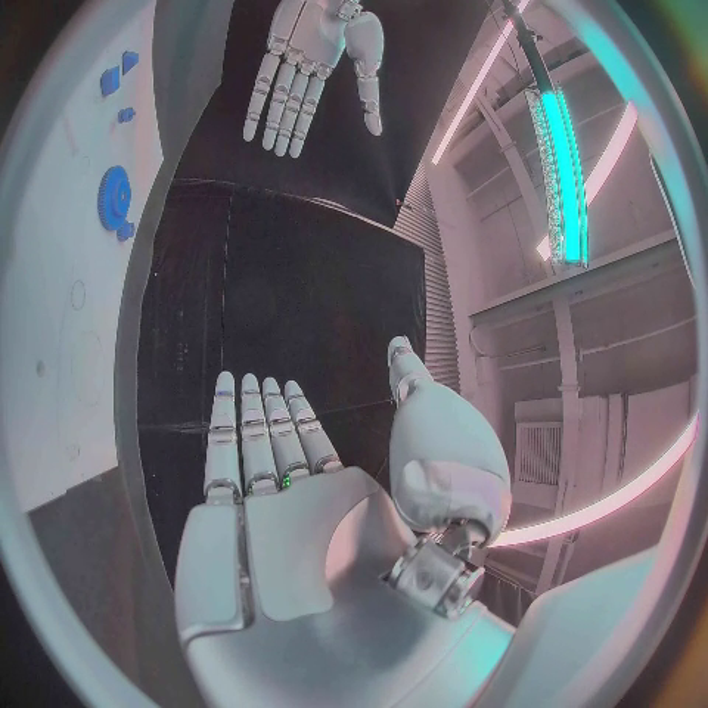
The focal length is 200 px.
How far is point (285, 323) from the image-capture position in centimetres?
75.7

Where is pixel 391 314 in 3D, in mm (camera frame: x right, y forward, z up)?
(231, 1010, 158)

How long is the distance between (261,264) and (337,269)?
331 millimetres

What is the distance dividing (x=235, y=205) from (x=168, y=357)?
55.3 centimetres

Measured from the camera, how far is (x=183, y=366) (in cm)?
58.0

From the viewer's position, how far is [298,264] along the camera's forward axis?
789 millimetres

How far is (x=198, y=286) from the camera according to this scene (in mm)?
605

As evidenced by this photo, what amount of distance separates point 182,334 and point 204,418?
263 millimetres

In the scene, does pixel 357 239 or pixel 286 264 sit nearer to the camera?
pixel 286 264

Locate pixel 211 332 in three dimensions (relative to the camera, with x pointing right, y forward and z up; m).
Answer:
(-0.497, 0.631, 0.060)

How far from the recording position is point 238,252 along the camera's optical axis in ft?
2.20

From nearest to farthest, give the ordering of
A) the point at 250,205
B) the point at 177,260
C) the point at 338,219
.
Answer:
1. the point at 177,260
2. the point at 250,205
3. the point at 338,219

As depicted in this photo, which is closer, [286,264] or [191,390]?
[191,390]

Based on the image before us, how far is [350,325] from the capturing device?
888 mm

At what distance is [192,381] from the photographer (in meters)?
0.60

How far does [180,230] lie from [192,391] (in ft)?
1.67

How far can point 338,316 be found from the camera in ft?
2.84

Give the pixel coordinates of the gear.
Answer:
(114,199)
